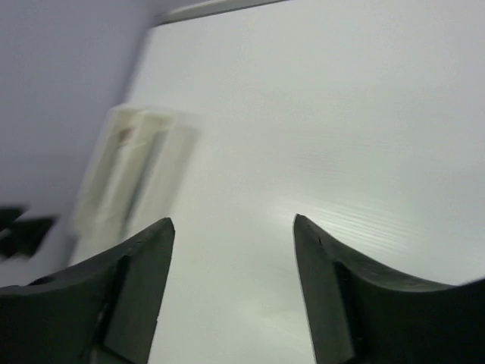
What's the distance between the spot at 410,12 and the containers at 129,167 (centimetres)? roughly 49.5 centimeters
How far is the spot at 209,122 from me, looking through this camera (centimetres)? roughly 50.2 centimeters
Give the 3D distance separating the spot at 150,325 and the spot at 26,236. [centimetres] roughly 47.9 centimeters
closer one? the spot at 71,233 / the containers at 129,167 the containers at 129,167
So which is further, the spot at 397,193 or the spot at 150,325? the spot at 397,193
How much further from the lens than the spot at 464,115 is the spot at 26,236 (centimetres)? roughly 17.0 centimeters
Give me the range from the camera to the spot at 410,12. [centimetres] roughly 35.2 centimeters
